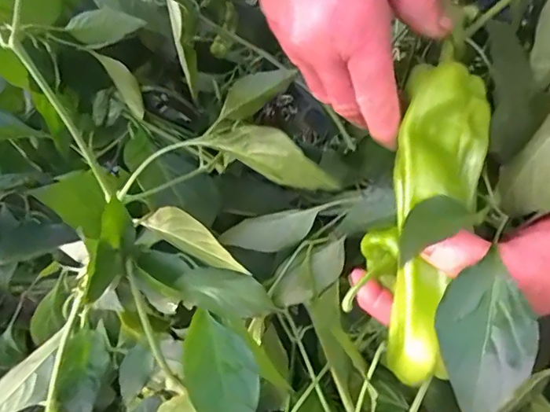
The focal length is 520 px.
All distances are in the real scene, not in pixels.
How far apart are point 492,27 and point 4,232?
0.398 metres

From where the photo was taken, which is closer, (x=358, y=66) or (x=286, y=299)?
(x=358, y=66)

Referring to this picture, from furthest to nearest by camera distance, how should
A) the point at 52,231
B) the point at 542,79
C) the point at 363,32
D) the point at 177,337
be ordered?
the point at 52,231 > the point at 177,337 > the point at 542,79 > the point at 363,32

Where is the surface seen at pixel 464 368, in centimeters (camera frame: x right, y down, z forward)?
(8.8, 7.5, 23.8)

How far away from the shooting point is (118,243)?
0.318 metres

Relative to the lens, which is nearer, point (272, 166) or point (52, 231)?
point (272, 166)

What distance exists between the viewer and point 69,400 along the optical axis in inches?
13.26

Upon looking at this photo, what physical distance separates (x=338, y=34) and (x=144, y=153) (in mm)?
186

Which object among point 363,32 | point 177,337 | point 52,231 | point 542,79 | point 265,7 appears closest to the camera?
point 363,32

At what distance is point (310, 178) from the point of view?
1.000ft

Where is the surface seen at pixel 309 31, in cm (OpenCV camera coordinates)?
(1.7, -8.9, 26.2)

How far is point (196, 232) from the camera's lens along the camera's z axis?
304 millimetres

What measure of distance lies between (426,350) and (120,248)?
7.42 inches

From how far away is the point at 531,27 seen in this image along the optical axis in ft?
1.066

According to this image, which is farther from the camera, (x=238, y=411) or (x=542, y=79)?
(x=542, y=79)

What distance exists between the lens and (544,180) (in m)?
0.298

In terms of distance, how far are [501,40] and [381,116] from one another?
11.5 centimetres

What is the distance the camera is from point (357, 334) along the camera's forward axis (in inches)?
13.66

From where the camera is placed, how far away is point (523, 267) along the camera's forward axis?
255mm

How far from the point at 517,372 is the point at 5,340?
39.8 centimetres

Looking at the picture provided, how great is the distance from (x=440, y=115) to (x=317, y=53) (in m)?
0.077

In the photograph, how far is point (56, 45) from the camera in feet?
1.206

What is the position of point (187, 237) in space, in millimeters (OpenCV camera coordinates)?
(-52, 19, 310)
